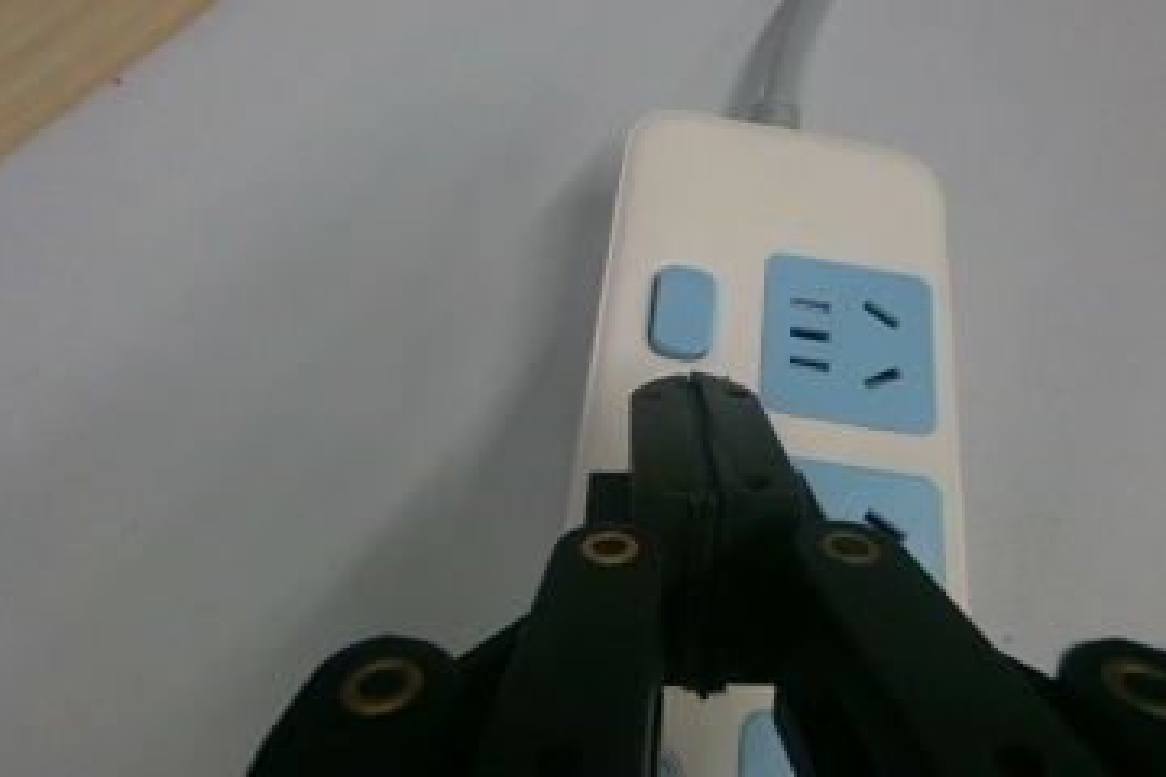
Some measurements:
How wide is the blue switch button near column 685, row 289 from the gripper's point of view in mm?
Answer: 12 mm.
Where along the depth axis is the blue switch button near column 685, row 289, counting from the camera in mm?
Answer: 134 mm.
